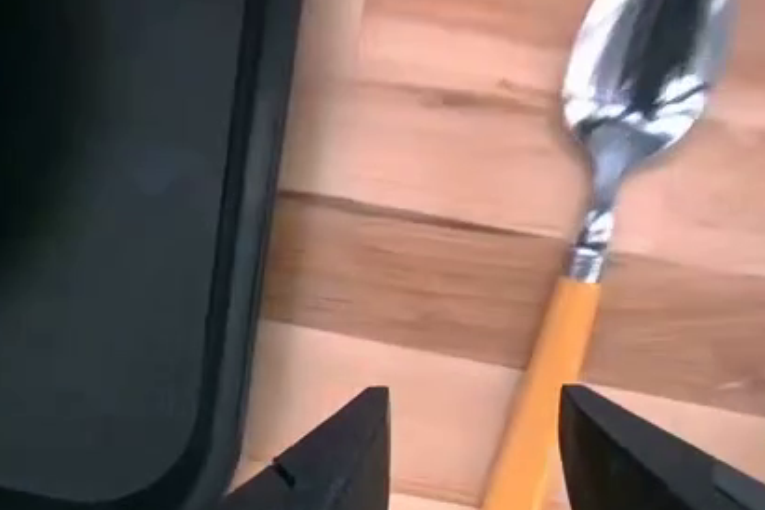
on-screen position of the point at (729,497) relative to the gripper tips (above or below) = below
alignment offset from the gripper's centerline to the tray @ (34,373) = left by 145 mm, down by 38 mm
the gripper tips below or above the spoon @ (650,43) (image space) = below
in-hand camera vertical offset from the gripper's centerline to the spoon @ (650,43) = up by 66 mm
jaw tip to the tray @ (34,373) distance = 175 mm
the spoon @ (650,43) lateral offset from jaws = right by 53 mm
